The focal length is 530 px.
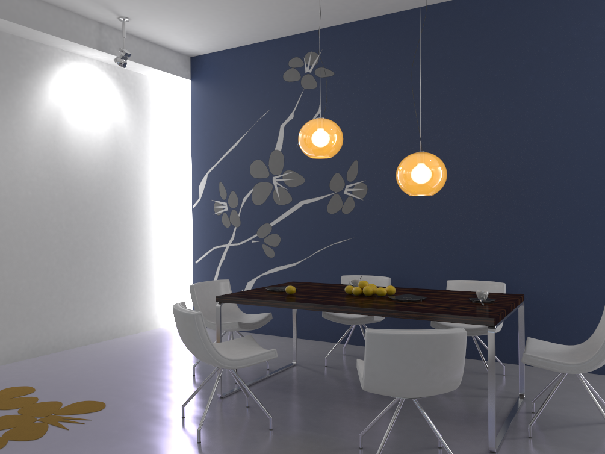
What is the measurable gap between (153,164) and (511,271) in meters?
4.42

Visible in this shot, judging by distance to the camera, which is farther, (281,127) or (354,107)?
(281,127)

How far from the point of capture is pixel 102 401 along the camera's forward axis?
13.2 feet

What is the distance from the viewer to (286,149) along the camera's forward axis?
6.21 metres

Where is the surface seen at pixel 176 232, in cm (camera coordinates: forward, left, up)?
(713, 169, -7)

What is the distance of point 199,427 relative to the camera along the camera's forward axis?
327 centimetres

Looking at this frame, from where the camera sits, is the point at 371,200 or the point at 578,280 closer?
the point at 578,280

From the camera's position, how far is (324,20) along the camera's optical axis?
572cm

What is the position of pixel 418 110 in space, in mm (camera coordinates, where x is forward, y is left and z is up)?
(5397, -1176, 1179)

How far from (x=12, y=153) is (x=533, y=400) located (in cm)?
505

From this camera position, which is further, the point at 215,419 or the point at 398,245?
the point at 398,245

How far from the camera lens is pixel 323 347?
18.7 feet

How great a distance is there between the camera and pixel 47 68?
5.53m

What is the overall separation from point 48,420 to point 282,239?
127 inches

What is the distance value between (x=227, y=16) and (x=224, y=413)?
3962mm

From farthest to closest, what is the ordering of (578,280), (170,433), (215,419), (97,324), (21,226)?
(97,324)
(21,226)
(578,280)
(215,419)
(170,433)

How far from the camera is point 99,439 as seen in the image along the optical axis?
334 cm

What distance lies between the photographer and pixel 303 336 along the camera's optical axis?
20.1 feet

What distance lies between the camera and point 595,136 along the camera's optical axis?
460 cm

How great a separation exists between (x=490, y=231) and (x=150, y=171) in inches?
163

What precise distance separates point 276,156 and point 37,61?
8.78ft

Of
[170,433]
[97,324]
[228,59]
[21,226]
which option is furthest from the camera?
[228,59]

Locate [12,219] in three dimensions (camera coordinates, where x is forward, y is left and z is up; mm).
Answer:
(5205, 2824, 73)
